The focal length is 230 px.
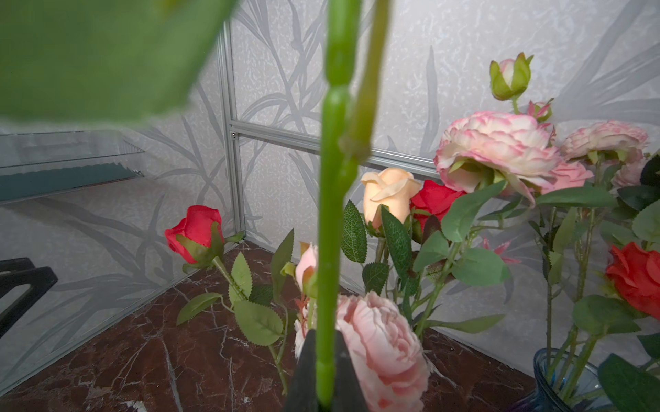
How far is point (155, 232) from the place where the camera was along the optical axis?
0.669 metres

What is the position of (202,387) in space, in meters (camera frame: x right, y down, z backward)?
(-0.231, 0.328, -0.452)

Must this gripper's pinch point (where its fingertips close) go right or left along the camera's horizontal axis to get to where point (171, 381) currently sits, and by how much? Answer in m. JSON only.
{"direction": "left", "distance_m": 0.294}

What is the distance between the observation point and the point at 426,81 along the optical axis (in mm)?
471

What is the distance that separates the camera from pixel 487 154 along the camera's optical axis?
15.2cm

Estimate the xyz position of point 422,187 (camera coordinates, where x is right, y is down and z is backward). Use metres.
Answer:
(0.093, -0.017, -0.213)

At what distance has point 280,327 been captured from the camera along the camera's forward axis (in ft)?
0.716

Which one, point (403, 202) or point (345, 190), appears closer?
point (345, 190)

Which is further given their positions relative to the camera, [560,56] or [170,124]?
[170,124]

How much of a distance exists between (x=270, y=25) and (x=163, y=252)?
67.4 cm

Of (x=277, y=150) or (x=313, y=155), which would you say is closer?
(x=313, y=155)

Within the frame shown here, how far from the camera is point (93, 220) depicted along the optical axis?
1.780 feet

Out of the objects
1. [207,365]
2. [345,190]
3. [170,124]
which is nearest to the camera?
[345,190]

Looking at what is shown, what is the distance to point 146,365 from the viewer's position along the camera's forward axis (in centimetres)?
48.0

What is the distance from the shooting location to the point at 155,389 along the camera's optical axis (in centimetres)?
44.4

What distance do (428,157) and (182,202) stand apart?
0.697 m

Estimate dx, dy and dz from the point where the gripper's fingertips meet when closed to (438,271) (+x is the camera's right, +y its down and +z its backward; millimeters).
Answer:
(95, -2, -91)

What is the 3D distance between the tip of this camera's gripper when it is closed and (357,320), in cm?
4.8

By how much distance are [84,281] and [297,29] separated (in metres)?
0.768

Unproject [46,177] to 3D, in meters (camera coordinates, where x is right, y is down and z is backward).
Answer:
(-0.490, -0.052, -0.414)

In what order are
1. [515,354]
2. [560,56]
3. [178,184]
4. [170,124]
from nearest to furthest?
[560,56]
[515,354]
[170,124]
[178,184]

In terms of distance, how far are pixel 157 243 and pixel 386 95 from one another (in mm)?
728

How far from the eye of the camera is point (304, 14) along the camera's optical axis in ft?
1.802

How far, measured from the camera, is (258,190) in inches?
32.38

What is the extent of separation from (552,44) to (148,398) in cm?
89.9

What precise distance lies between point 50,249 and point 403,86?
32.23 inches

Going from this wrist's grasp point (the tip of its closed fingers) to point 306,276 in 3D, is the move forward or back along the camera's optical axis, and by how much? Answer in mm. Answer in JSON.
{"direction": "forward", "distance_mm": 44}
